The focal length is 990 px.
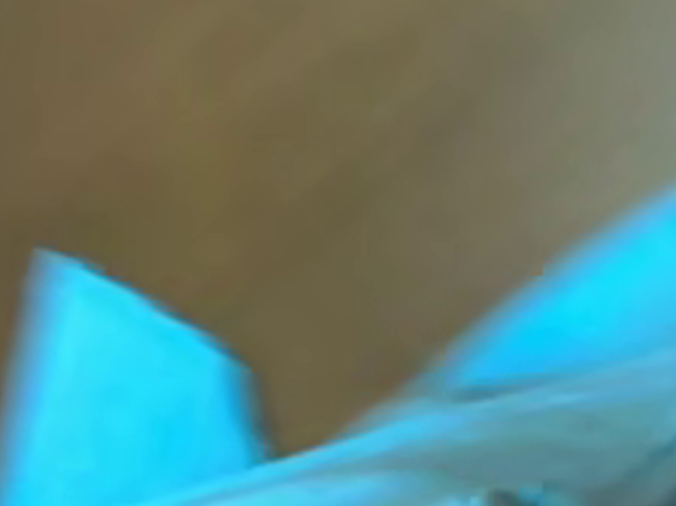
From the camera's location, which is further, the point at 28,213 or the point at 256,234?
the point at 28,213

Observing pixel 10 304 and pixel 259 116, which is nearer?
pixel 259 116

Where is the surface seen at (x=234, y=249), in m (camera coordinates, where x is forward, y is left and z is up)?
(0.543, 0.051, 0.002)

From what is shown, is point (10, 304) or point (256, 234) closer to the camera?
point (256, 234)

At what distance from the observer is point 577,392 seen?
1.298ft

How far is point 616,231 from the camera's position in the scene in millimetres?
401

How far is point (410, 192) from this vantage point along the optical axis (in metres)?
0.469

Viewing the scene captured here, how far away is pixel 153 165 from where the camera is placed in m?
0.585

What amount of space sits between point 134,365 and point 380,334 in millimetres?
176

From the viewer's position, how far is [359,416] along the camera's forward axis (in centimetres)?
48.9

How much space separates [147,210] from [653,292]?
0.314 m

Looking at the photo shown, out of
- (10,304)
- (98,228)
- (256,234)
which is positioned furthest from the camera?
(10,304)

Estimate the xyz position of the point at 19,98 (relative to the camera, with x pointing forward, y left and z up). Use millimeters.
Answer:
(663, 194, 97)

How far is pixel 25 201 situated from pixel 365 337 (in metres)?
0.277

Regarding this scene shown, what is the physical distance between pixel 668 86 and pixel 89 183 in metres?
0.364

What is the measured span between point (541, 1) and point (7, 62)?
384 mm

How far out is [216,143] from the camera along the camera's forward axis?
553mm

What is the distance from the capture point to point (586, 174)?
1.347 ft

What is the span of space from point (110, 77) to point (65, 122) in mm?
47

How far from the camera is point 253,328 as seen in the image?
534mm

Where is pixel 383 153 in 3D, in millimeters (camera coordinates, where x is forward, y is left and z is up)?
(480, -24, 48)

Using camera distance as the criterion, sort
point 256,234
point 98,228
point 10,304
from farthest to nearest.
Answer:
point 10,304, point 98,228, point 256,234

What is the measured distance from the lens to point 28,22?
0.659 metres
